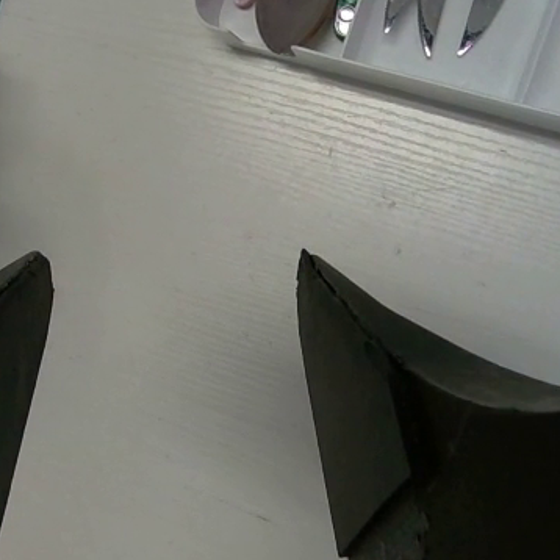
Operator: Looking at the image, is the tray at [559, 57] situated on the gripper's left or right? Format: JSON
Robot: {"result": "right"}
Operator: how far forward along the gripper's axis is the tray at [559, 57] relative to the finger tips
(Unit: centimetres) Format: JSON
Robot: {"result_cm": 14.7}
